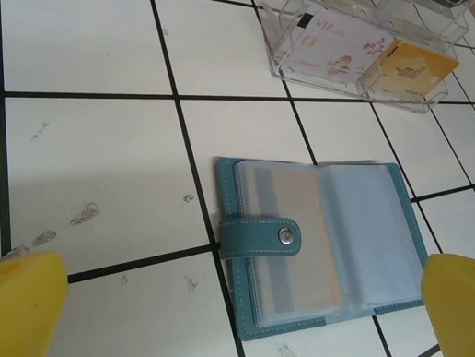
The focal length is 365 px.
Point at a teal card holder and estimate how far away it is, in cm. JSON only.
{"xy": [319, 247], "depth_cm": 22.7}
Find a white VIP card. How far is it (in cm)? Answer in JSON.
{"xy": [342, 43], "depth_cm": 30.6}
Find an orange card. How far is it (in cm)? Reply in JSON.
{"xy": [407, 66], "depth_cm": 34.1}
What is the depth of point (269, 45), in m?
0.314
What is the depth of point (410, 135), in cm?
35.6
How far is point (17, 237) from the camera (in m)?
0.163
